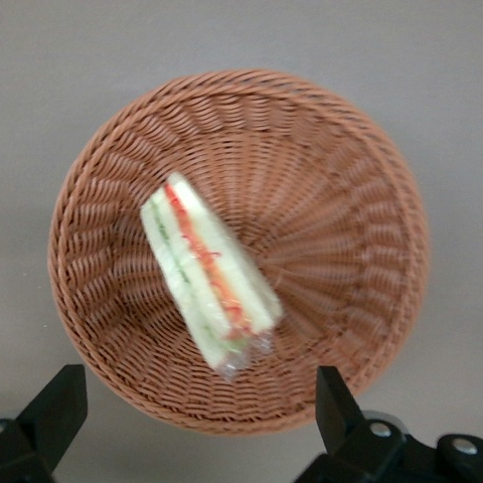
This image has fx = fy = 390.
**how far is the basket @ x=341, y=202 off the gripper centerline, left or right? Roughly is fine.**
11 centimeters right.

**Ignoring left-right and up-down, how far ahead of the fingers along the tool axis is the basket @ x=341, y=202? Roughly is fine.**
18 centimeters.

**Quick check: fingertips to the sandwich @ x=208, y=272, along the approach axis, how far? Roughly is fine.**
10 centimeters.

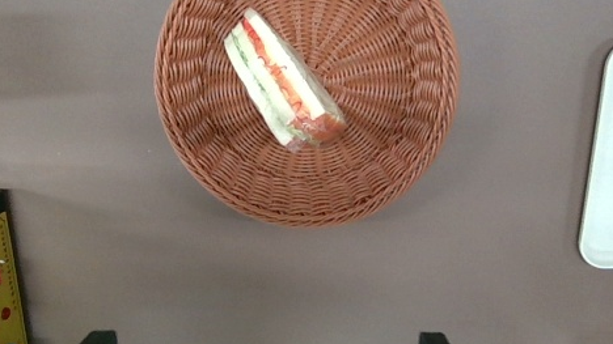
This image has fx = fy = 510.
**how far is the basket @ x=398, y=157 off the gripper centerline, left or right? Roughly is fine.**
11 centimeters right.

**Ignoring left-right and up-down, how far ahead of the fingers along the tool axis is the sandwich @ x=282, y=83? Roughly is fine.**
30 centimeters.

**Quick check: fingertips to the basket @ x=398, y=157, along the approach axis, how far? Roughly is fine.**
37 centimeters.

